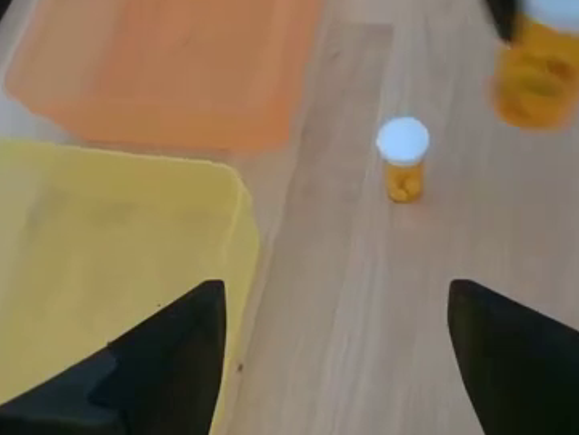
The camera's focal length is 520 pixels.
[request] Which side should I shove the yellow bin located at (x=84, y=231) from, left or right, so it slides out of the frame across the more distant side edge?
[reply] left
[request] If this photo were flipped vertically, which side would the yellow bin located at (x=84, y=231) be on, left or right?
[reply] left
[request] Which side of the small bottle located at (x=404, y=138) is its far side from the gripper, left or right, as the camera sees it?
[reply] right
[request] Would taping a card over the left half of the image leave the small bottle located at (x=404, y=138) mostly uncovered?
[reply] yes
